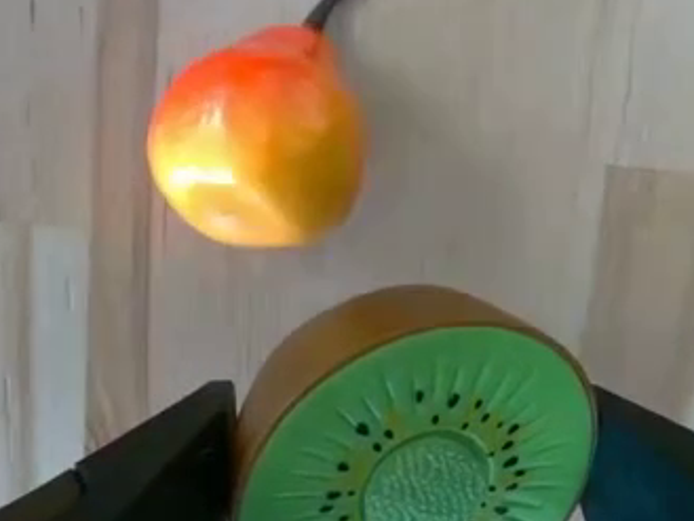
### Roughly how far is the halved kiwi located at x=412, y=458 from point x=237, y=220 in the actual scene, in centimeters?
4.1 centimeters

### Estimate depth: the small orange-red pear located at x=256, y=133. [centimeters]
9.4 centimeters

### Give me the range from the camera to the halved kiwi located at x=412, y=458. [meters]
0.083 meters

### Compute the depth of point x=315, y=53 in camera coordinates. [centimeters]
10.6 centimeters

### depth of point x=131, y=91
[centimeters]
11.5 centimeters

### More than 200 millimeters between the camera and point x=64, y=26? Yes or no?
No

